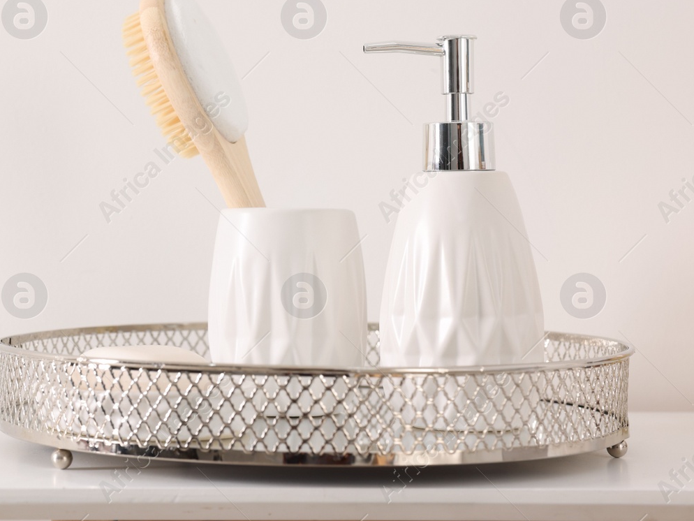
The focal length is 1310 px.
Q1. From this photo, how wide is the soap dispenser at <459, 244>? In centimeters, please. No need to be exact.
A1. 7

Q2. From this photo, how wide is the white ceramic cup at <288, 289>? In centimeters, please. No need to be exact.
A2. 9

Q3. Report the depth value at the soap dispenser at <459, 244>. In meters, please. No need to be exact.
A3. 0.68

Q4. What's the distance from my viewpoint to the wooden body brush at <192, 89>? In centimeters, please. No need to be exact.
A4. 70

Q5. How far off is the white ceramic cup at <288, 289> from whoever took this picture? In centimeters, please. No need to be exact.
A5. 69

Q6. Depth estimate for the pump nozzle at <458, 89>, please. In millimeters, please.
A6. 715

